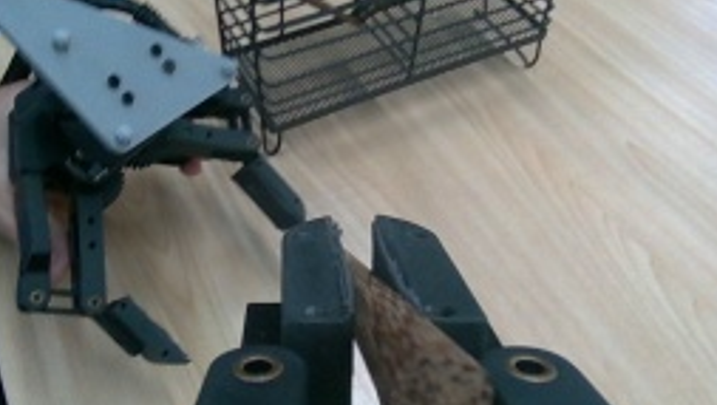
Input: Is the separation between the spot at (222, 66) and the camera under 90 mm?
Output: no
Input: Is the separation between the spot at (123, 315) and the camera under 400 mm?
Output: yes
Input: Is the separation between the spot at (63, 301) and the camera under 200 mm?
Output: no
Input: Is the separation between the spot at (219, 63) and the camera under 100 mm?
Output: no
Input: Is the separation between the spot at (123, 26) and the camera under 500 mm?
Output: yes
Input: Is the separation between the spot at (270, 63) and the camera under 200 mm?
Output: no
